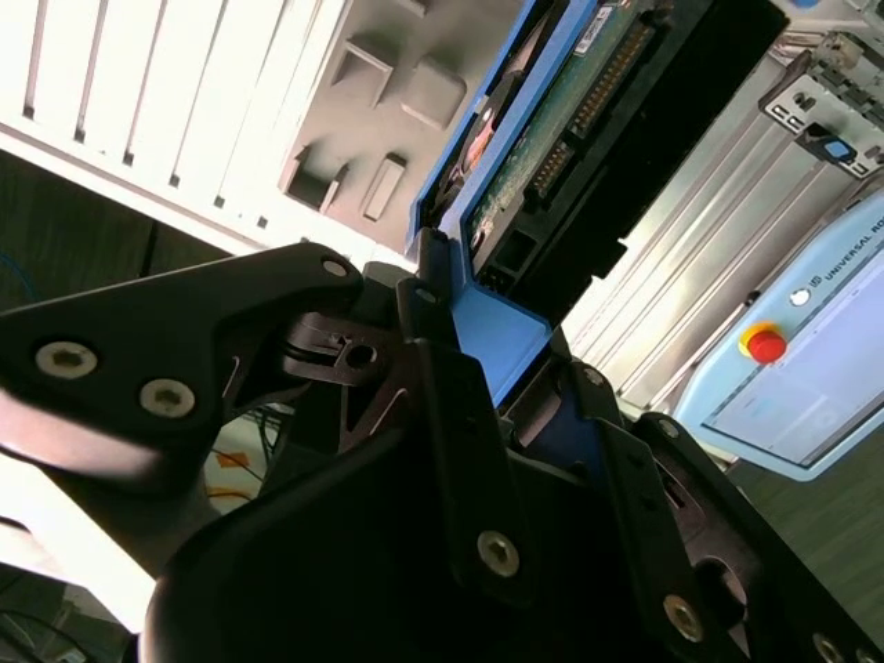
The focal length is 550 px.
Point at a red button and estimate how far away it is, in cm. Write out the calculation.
Position in the image: (765, 346)
Opposite edges: (754, 334), (778, 358)
Span in the image = sqrt((778 - 754)**2 + (358 - 334)**2) = 34 px
Physical span ~ 3.1 cm
Depth = focal length * physical span / span in the image = 550 * 3.1 / 34 = 50.1 cm
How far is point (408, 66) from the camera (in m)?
0.41
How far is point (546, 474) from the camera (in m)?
0.09
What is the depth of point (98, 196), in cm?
129.7
